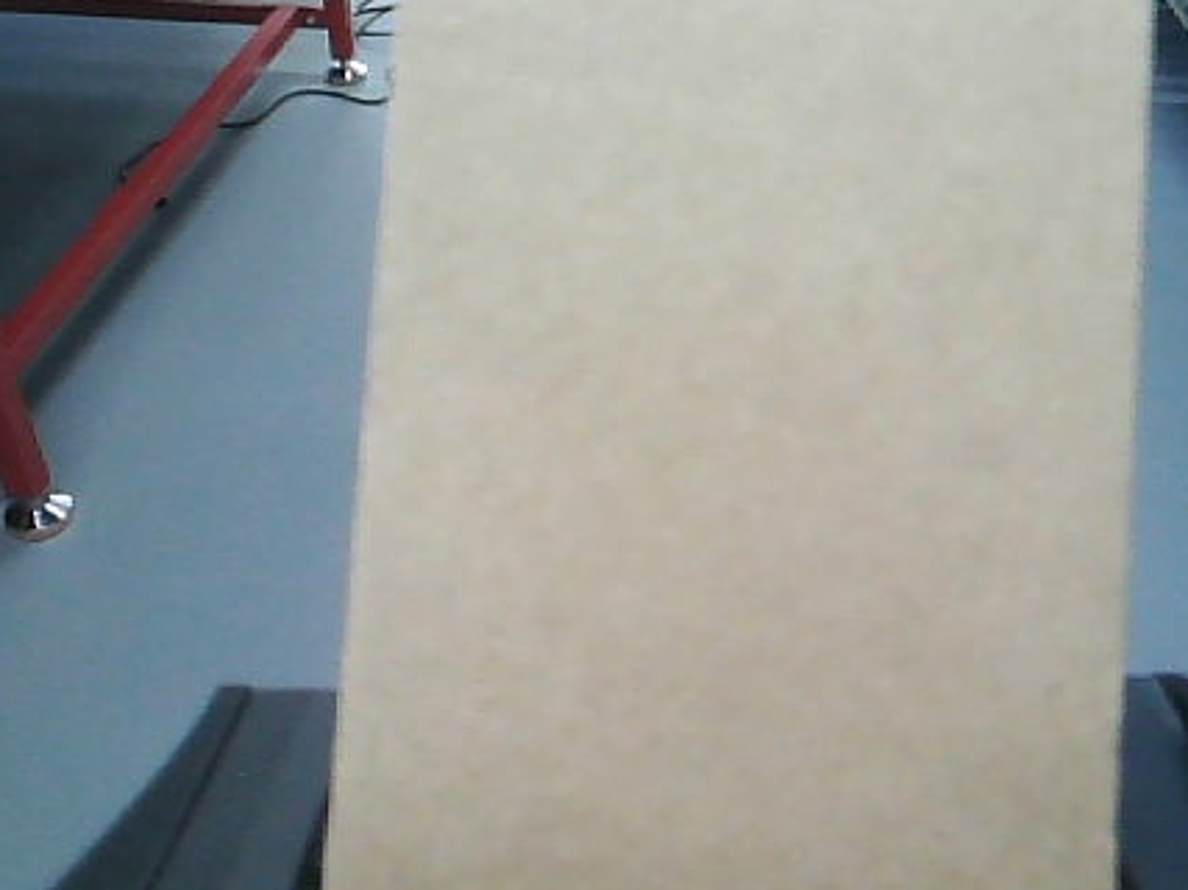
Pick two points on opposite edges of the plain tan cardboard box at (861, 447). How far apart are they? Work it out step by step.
True span ≈ 4.5 cm
Edges: (364, 425), (1131, 459)
Span in the image = √((1131 − 364)² + (459 − 425)²) = 768 px
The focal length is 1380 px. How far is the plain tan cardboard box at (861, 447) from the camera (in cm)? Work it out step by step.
Depth = focal length × true span / span in the image = 1380 × 4.5 / 768 = 8.1 cm
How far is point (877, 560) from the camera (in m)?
0.080
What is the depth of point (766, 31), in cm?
8.3
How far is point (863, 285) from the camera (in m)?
0.081
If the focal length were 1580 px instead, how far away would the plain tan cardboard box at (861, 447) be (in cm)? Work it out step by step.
Depth = focal length × true span / span in the image = 1580 × 4.5 / 768 = 9.3 cm
